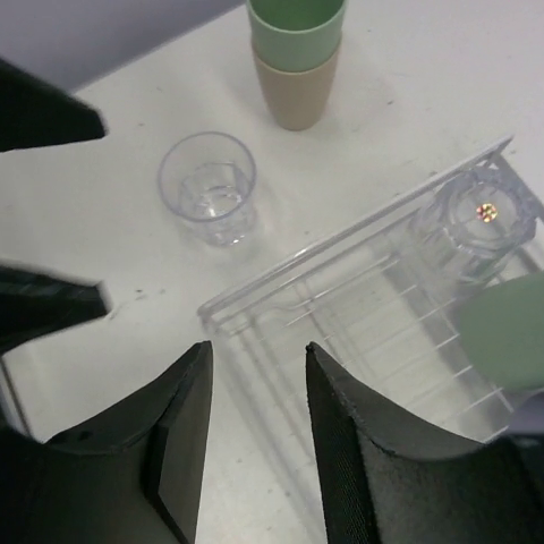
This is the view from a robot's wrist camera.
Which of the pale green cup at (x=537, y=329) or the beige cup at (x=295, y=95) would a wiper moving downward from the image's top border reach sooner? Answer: the beige cup
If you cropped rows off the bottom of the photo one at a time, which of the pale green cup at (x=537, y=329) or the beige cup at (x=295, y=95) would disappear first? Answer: the pale green cup
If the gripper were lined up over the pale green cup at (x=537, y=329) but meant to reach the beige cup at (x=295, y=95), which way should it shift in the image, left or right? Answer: left
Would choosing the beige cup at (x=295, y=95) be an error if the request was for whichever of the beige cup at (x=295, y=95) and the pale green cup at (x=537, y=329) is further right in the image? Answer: yes
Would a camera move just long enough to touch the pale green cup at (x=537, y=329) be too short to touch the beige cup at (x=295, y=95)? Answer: yes
